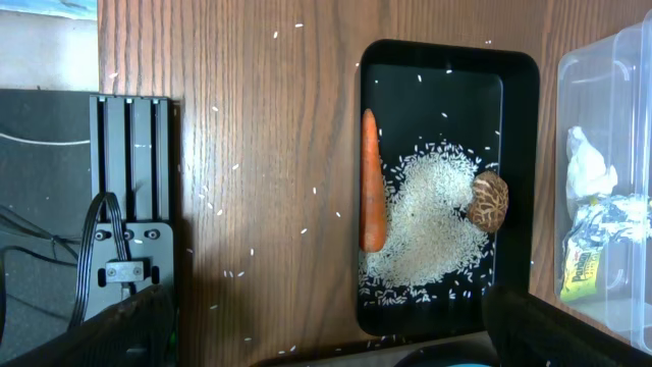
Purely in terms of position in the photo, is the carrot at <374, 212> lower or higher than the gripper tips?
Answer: higher
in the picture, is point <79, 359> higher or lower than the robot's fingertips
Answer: lower
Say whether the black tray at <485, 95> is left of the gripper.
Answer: nope
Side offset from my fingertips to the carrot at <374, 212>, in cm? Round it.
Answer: 4 cm to the right
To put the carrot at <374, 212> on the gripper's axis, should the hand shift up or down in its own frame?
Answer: down
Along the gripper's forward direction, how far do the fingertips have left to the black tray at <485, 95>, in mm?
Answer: about 290 mm
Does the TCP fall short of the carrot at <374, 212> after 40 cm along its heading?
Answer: nope
